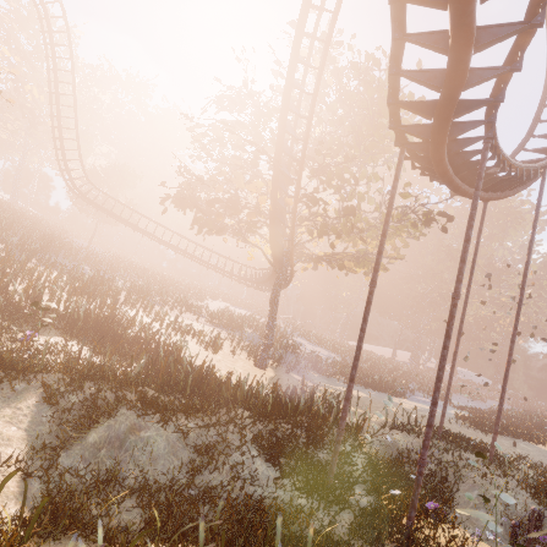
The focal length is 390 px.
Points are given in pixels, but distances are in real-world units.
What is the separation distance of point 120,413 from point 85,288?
1522cm

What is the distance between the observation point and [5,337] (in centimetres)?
1360

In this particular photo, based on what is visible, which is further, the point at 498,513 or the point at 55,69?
the point at 55,69

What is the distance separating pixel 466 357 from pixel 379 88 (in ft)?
47.4

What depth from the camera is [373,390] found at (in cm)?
3026

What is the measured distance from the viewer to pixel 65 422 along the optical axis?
29.8 ft

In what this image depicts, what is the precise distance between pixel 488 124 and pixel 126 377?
11.3 meters

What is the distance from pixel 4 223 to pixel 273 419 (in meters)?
31.0

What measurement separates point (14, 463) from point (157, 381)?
6069 mm

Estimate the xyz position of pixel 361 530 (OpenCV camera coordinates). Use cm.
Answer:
(205, 598, 866)

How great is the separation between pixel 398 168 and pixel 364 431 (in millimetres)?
9702

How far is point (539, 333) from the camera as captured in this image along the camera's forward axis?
250 feet

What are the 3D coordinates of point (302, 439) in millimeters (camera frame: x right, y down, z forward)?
(880, 4938, 11230)

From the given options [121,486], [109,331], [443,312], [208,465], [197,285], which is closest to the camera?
[121,486]

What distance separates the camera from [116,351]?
51.3 ft

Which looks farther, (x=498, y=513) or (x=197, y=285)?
(x=197, y=285)

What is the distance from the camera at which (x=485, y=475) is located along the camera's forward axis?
12367 mm

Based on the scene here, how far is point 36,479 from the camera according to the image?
7561mm

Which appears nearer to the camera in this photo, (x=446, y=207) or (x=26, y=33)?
(x=26, y=33)

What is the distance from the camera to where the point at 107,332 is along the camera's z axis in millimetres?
16860

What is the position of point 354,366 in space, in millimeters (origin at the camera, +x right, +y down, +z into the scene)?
(2145, 2482, 10142)

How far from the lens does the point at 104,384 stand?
10.3 m

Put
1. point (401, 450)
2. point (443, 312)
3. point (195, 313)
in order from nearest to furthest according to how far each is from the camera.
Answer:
point (401, 450) < point (195, 313) < point (443, 312)
